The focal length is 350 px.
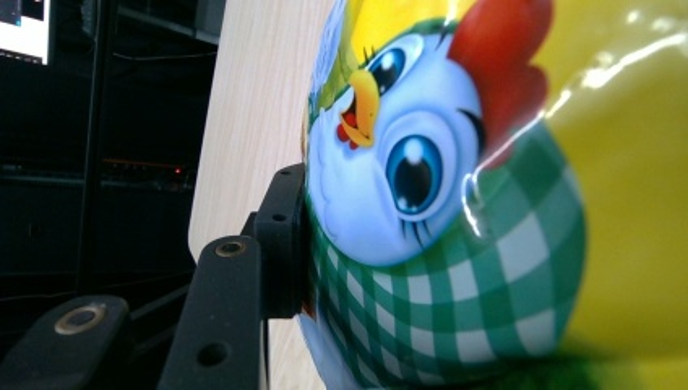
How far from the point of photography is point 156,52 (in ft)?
5.639

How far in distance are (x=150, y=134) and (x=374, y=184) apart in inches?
76.12

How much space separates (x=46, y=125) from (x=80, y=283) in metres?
0.798

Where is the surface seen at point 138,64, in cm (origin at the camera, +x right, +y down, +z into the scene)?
(-98.7, -63.0, 168.1)

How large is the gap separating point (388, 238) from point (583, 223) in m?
0.032

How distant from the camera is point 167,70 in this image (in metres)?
1.769

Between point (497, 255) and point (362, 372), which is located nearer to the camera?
point (497, 255)

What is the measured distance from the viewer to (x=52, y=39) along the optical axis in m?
1.289

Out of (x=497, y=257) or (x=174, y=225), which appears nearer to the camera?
(x=497, y=257)

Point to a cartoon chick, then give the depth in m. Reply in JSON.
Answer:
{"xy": [406, 163], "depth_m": 0.063}

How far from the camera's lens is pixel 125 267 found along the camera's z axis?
4.656 feet

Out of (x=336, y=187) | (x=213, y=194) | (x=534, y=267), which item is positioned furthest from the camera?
(x=213, y=194)

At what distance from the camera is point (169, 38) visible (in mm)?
1707

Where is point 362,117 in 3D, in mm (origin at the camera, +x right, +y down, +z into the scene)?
(4, -16, 72)

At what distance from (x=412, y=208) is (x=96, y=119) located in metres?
1.185

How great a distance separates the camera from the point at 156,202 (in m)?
1.521

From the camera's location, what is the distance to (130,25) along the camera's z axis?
61.49 inches

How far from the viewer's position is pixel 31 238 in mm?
1230
